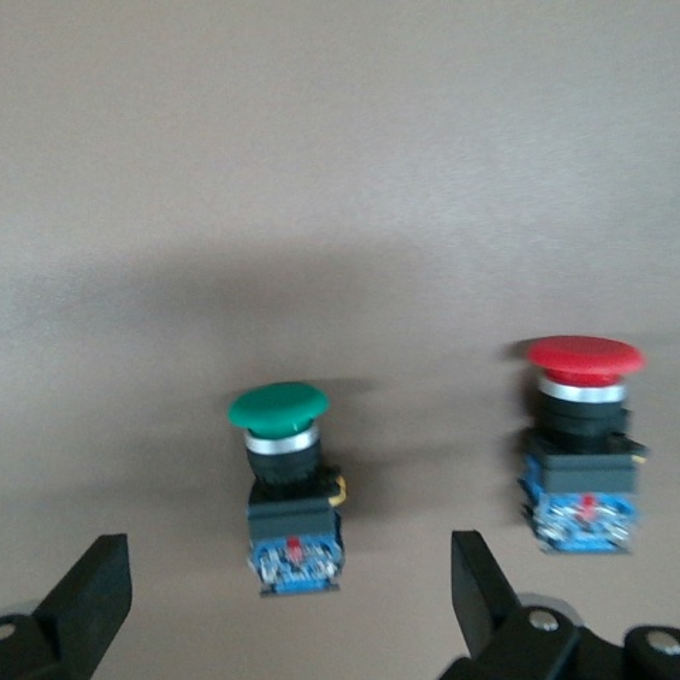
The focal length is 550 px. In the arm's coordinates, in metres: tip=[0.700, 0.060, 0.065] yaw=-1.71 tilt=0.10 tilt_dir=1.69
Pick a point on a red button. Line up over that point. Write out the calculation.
Red button: at (573, 360)
Where the gripper would land: (307, 483)
Gap right in the picture ≈ 0.094 m
Gap up in the picture ≈ 0.049 m
Picture right, in the arm's axes = (cos(yaw), sin(yaw)) = (cos(-1.71), sin(-1.71)) = (-0.139, -0.990)
Picture up, in the arm's axes = (-sin(yaw), cos(yaw)) = (0.990, -0.139)
Move = gap right * picture right + gap up * picture up = 0.094 * (-0.139, -0.990) + 0.049 * (0.990, -0.139) = (0.035, -0.100) m
Goal = tip + move = (0.700, 0.060) + (0.035, -0.100) = (0.735, -0.040) m
Length of the move = sqrt(0.035^2 + (-0.100)^2) = 0.106 m
Already lined up (within 0.02 m)? 0.106 >= 0.02, so no
